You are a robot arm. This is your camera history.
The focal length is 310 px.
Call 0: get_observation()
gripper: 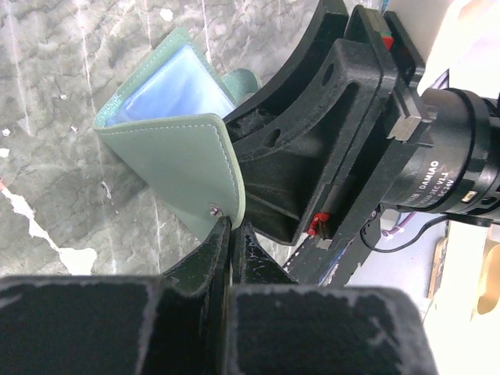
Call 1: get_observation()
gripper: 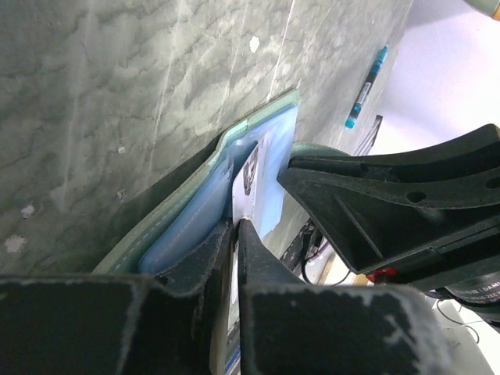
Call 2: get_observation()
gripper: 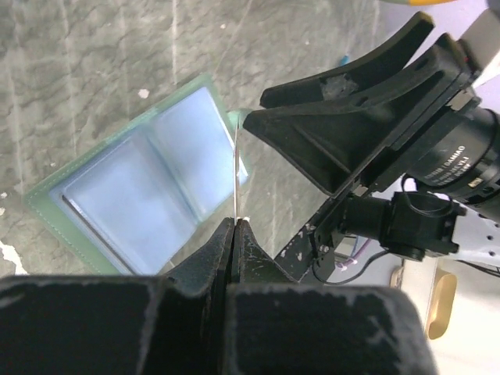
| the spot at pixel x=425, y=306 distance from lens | 802 mm. |
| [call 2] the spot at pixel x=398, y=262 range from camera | 813 mm. |
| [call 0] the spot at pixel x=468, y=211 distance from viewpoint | 147 mm. |
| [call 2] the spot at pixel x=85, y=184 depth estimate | 193 mm. |
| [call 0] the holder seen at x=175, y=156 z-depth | 133 mm. |
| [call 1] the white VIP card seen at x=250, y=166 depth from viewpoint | 156 mm. |
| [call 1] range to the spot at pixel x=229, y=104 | 132 mm. |
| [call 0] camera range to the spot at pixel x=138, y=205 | 179 mm. |
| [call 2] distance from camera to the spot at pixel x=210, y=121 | 262 mm. |
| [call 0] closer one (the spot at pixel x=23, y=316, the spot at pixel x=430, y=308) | The spot at pixel x=23, y=316. |
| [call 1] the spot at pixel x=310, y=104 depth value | 223 mm. |
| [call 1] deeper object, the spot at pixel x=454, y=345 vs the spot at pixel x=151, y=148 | The spot at pixel x=454, y=345. |
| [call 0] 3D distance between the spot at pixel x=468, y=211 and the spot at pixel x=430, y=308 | 817 mm. |
